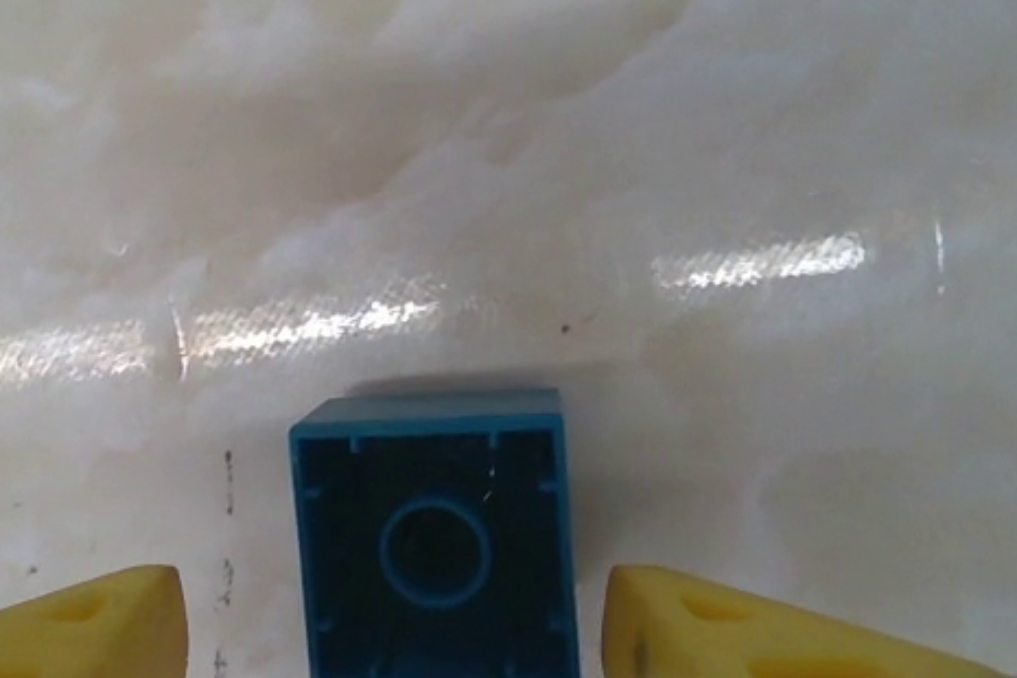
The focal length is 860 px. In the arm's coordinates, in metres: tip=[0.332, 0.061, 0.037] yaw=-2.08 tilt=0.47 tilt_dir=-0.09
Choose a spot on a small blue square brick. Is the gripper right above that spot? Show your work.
Small blue square brick: at (429, 495)
Going straight down, the gripper lands at: (401, 596)
Error right in the picture ≈ 0.003 m
Error up in the picture ≈ 0.012 m
Picture right, in the arm's axes = (cos(yaw), sin(yaw)) = (cos(-2.08), sin(-2.08)) = (-0.487, -0.873)
Picture up, in the arm's axes = (-sin(yaw), cos(yaw)) = (0.873, -0.487)
Move = error right × picture right + error up × picture up = 0.003 × (-0.487, -0.873) + 0.012 × (0.873, -0.487) = (0.009, -0.008) m
Goal = tip + move = (0.332, 0.061) + (0.009, -0.008) = (0.341, 0.053) m
Distance to move = √(0.009² + (-0.008)²) = 0.012 m
Lined up (within 0.02 m)? 0.012 < 0.02, so yes
